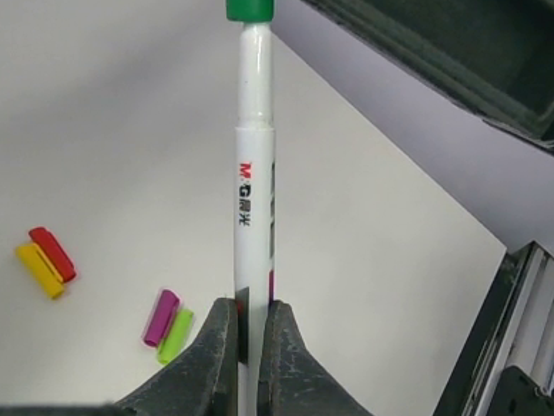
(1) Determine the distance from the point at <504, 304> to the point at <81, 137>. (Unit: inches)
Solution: 17 inches
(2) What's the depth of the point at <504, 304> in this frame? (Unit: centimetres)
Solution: 58 centimetres
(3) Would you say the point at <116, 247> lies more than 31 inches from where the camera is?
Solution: no
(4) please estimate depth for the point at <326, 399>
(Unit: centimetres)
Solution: 8 centimetres
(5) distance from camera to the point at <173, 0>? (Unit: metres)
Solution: 0.59 metres
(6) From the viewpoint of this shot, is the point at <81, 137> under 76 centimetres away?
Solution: yes
